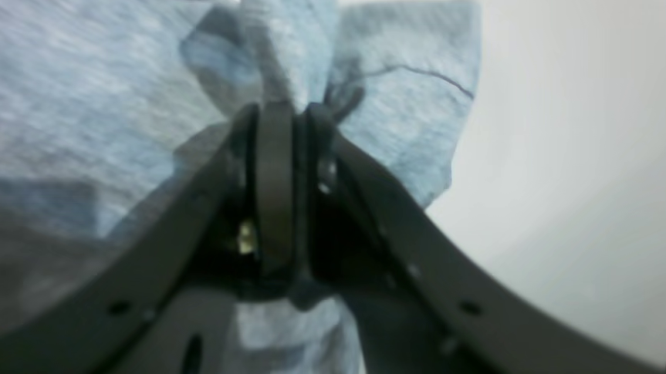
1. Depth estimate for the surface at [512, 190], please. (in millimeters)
Around 258 millimeters.
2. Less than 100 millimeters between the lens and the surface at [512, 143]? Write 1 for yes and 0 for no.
0
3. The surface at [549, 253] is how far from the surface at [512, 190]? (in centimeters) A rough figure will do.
That's roughly 6 centimeters.
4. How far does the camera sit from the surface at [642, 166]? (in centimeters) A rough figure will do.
Its depth is about 32 centimeters.
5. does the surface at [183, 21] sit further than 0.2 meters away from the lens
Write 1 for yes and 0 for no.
0
